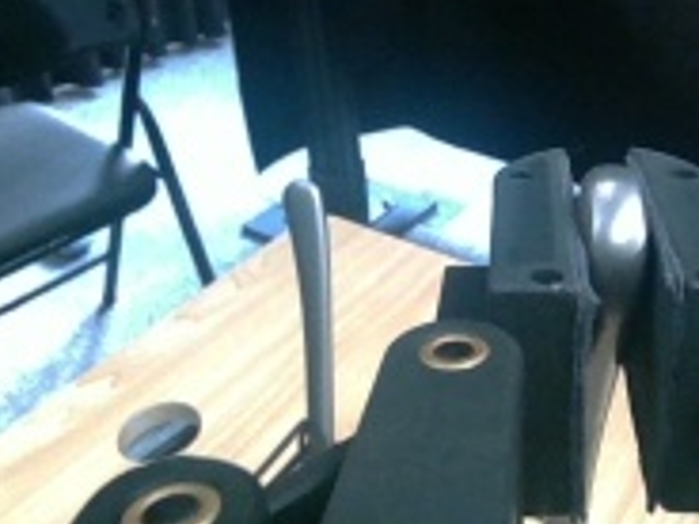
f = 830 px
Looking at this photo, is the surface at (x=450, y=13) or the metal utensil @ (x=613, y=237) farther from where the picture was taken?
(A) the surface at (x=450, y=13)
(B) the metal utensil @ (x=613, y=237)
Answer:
A
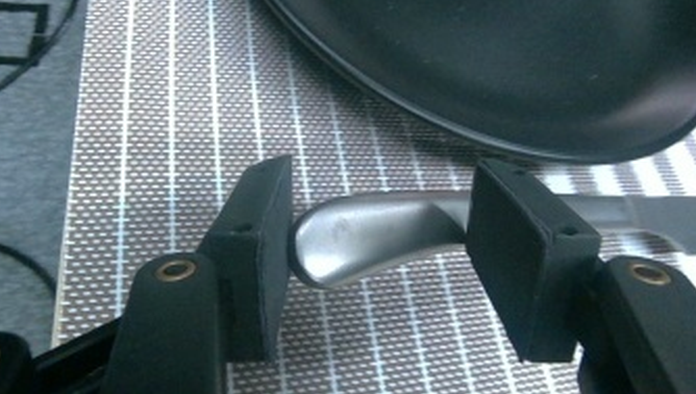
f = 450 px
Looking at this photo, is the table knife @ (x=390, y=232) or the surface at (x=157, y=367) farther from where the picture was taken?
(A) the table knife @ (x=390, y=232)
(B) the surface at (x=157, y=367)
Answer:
A
